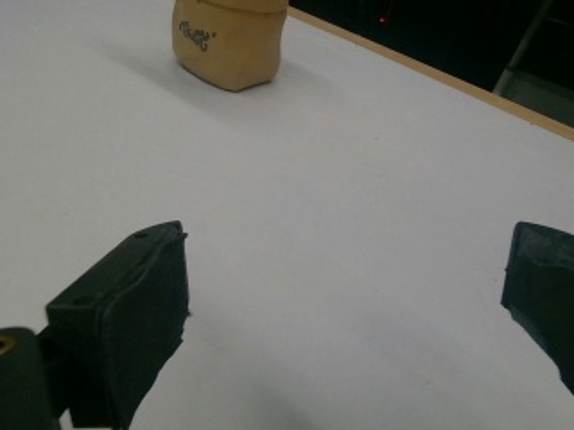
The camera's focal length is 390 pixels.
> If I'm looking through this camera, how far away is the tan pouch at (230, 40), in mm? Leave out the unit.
270
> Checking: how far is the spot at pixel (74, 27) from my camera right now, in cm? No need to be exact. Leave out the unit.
34
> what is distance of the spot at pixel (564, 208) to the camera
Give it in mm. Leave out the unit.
253
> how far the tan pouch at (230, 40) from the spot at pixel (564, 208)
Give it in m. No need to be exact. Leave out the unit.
0.26
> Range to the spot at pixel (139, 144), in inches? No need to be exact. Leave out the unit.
9
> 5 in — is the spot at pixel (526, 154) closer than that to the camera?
no
